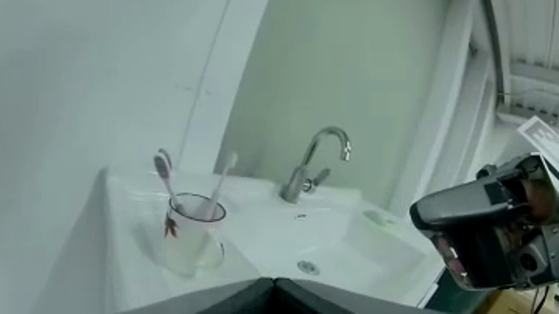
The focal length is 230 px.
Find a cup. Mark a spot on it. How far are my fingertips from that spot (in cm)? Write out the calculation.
Where the fingertips would meet: pixel (287, 273), depth ≈ 11.0 cm
Cup: pixel (189, 247), depth ≈ 27.6 cm
Forward = object depth - fingertip depth = 27.6 - 11.0 = 16.6 cm
Right of the fingertips ≈ -11.0 cm
Down from the fingertips ≈ 5.0 cm
Distance = sqrt(forward^2 + right^2 + down^2) = sqrt(16.6^2 + (-11.0)^2 + 5.0^2) = 20.5 cm
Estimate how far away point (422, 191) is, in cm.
165.3
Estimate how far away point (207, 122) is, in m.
0.546
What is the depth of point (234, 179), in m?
0.645
